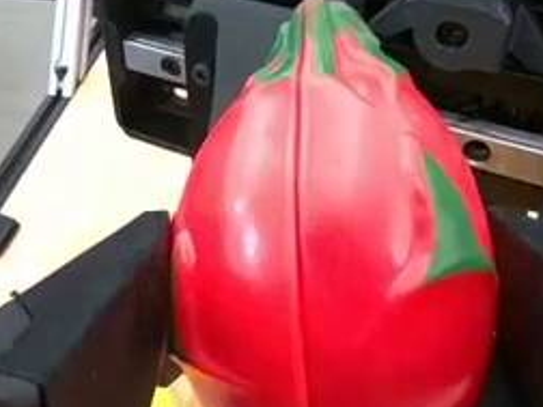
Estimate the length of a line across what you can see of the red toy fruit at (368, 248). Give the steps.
Real size ≈ 4.2 cm
Endpoints: (175, 248), (492, 248)
Size in pixels = 492 - 175 = 317 px
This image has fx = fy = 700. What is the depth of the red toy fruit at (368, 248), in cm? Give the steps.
Distance from the camera = focal length · real size / size in pixels = 700 · 4.2 / 317 = 9.3 cm
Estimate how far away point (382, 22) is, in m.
0.160
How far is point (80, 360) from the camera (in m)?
0.066
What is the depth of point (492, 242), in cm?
9.9
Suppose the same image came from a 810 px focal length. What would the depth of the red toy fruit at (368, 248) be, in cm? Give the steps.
Distance from the camera = focal length · real size / size in pixels = 810 · 4.2 / 317 = 10.7 cm
